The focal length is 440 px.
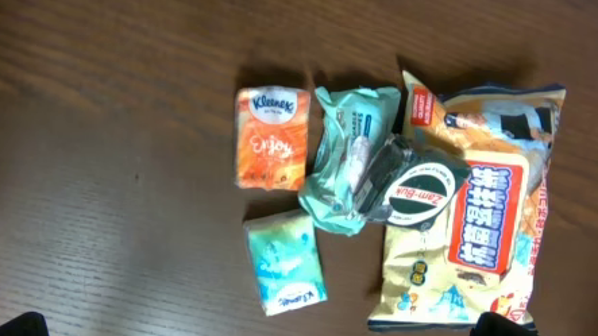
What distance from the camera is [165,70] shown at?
0.320 m

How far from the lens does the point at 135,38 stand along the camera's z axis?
0.311 meters

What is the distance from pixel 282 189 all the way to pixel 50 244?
18.5 centimetres

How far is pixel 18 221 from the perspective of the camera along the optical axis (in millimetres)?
303

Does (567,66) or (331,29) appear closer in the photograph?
(331,29)

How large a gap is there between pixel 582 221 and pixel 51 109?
48.5 centimetres

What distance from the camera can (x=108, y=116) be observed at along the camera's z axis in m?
0.312

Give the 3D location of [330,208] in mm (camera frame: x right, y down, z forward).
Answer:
(22, 31, 333)

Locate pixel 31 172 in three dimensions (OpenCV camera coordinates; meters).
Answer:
(-0.196, 0.003, 0.302)

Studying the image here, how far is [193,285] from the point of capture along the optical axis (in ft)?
1.144

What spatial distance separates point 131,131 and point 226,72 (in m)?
0.084

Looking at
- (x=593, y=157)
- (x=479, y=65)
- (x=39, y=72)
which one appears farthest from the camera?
(x=593, y=157)

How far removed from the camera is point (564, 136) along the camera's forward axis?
0.429 meters

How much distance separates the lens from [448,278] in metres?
0.353

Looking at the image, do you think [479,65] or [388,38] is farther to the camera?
[479,65]

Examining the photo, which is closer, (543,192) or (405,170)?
(405,170)

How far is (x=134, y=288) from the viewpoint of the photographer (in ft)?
1.099

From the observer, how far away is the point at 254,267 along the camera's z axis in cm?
33.6

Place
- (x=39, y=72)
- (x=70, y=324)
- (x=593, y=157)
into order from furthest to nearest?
(x=593, y=157) > (x=70, y=324) > (x=39, y=72)

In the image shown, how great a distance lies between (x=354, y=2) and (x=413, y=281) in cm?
22.6

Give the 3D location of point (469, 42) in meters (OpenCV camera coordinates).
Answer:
(0.141, -0.105, 0.387)

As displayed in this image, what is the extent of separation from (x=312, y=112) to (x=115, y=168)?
159mm

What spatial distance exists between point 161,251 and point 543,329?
1.269 ft
